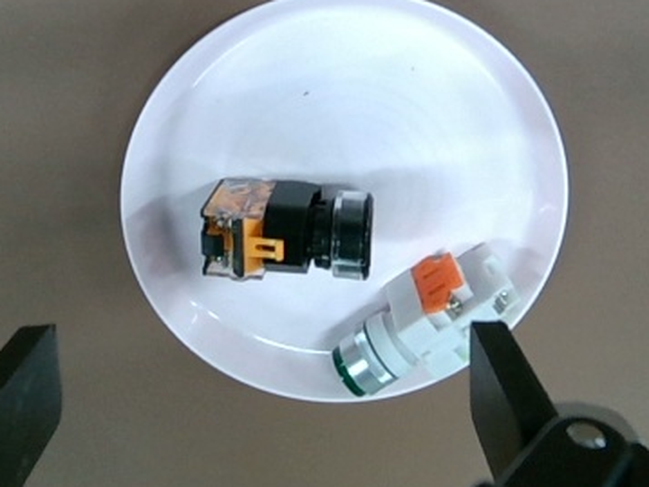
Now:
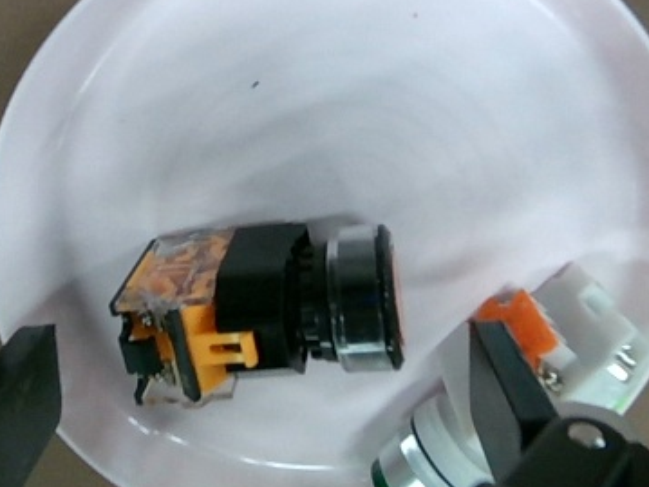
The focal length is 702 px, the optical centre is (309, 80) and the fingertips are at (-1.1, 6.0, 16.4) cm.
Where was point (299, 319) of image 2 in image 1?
[312, 239]
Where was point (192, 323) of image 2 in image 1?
[248, 229]
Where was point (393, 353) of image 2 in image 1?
[364, 268]
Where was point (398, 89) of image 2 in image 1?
[393, 112]
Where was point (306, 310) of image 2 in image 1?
[317, 234]
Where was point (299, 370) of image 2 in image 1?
[304, 270]
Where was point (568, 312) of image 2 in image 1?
[474, 269]
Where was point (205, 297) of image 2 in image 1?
[258, 215]
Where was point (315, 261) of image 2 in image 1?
[326, 207]
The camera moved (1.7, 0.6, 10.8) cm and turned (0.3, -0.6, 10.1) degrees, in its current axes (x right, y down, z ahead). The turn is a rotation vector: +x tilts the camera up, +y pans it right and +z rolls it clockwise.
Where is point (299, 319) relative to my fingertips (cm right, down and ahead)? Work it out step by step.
Same point in image 1: (312, 239)
Lens distortion: small
Corrected for the turn = (312, 239) rotated by (-0.3, 0.6, -10.1) degrees = (348, 239)
Disparity in y = 239 - 319 = -80 px
Pixels from centre = 239 - 80 = 159 px
Depth = (focal length × move down - pixels from centre × move ahead) / disparity = (702 × 0.6 - 159 × 10.8) / (-80) = (421.2 - 1717.2) / (-80) = -1296 / (-80) = 16.2 cm
Right of the camera = (x - centre x) × depth / focal length = (299 - 309) × 16.2 / 702 = -0.2 cm
Down from the camera = (y - centre y) × depth / focal length = (319 - 80) × 16.2 / 702 = 5.5 cm
From the fingertips = (right, down, depth) - fingertips = (-0.2, 5.5, 16.2) - (-1.1, 6.0, 16.4) = (0.9, -0.5, -0.2) cm
Between the fingers? yes
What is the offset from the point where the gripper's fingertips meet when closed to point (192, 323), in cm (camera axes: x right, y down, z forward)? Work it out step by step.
Same point in image 1: (248, 229)
Lens distortion: small
Corrected for the turn = (248, 229) rotated by (-0.3, 0.6, -10.1) degrees = (283, 240)
Disparity in x = 283 - 192 = 91 px
Pixels from centre = 283 - 309 = -26 px
Depth = (focal length × move right - pixels from centre × move ahead) / disparity = (702 × 1.7 - (-26) × 10.8) / 91 = (1193.4 - (-280.8)) / 91 = 1474.2 / 91 = 16.2 cm
Right of the camera = (x - centre x) × depth / focal length = (192 - 309) × 16.2 / 702 = -2.7 cm
Down from the camera = (y - centre y) × depth / focal length = (323 - 80) × 16.2 / 702 = 5.6 cm
From the fingertips = (right, down, depth) - fingertips = (-2.7, 5.6, 16.2) - (-1.1, 6.0, 16.4) = (-1.6, -0.4, -0.2) cm
Between the fingers? yes
